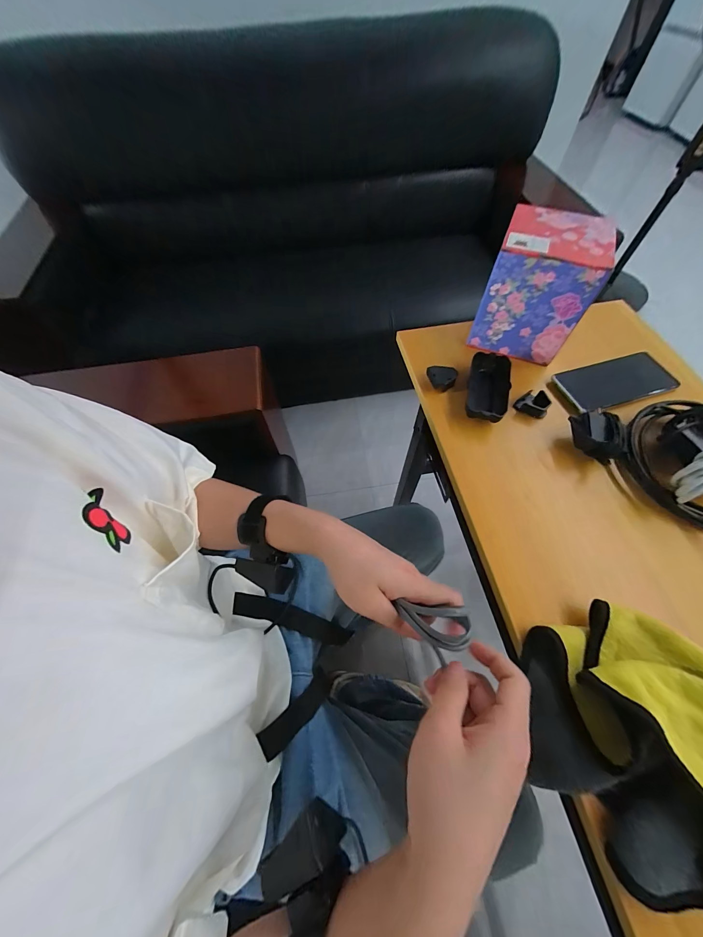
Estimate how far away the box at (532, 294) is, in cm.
44.4
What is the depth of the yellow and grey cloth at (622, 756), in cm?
24.5
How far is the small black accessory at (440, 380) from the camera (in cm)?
44.7
